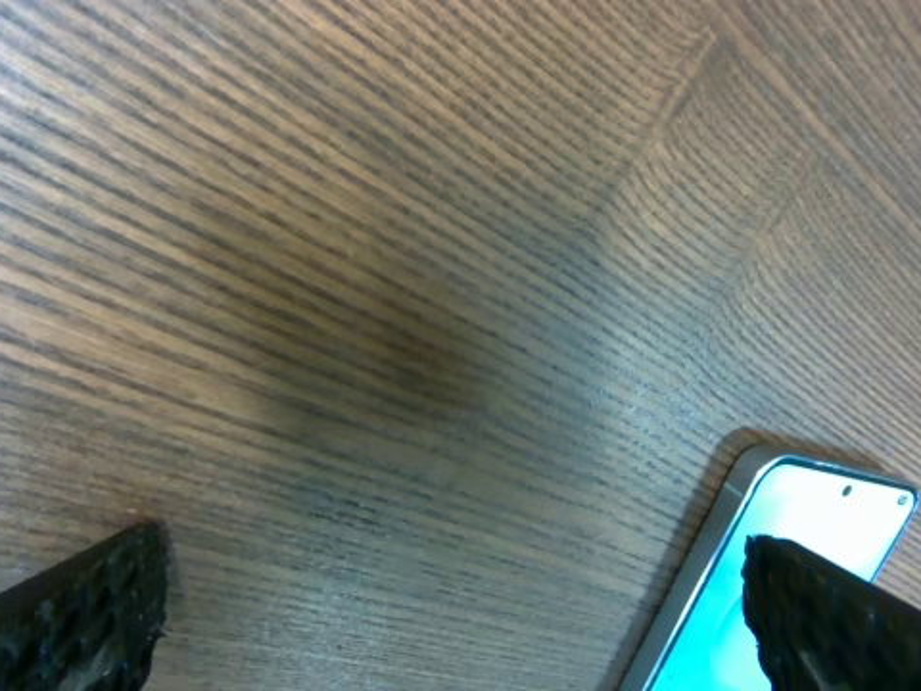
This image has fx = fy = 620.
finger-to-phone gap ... 10.4 cm
